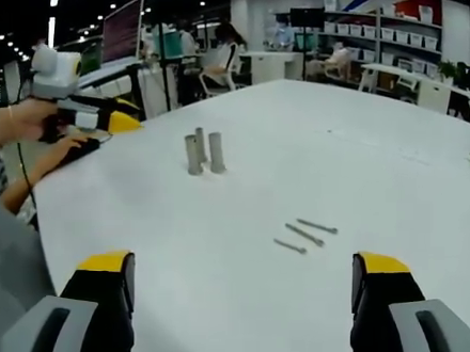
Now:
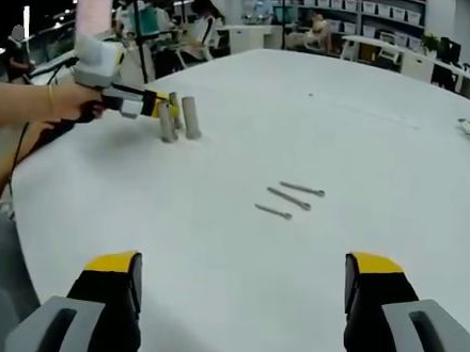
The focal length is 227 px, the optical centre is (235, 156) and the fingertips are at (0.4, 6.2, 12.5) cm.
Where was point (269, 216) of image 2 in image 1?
[285, 251]
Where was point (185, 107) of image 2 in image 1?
[211, 142]
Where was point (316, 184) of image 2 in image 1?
[330, 222]
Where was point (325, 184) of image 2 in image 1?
[338, 220]
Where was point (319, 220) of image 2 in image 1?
[332, 256]
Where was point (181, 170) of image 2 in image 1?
[204, 202]
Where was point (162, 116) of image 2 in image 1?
[190, 150]
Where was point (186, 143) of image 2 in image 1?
[210, 176]
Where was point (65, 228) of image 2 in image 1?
[90, 246]
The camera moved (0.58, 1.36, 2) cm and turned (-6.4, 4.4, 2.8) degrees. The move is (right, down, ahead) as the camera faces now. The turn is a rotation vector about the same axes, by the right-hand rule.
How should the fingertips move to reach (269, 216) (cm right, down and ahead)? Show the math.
In image 1: (285, 251)
Lens distortion: small
With the camera's turn undone = (285, 251) rotated by (6.4, -4.4, -2.8) degrees = (269, 219)
Disparity in y = 219 - 216 = 3 px, too small to triangulate
Estimated depth ≈ 21.5 cm
Right of the camera ≈ 3.3 cm
Down from the camera ≈ 5.9 cm
From the fingertips = (right, down, depth) - fingertips = (3.3, 5.9, 21.5) - (0.4, 6.2, 12.5) = (2.9, -0.3, 9.0) cm
Would the fingertips close on that exact spot? no
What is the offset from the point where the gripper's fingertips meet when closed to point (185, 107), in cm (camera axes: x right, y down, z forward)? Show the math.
In image 1: (211, 142)
Lens distortion: too large to triangulate
Estimated depth ≈ 32.1 cm
Right of the camera ≈ -7.4 cm
Down from the camera ≈ -7.2 cm
From the fingertips = (right, down, depth) - fingertips = (-7.4, -7.2, 32.1) - (0.4, 6.2, 12.5) = (-7.8, -13.4, 19.6) cm
Would the fingertips close on that exact spot? no
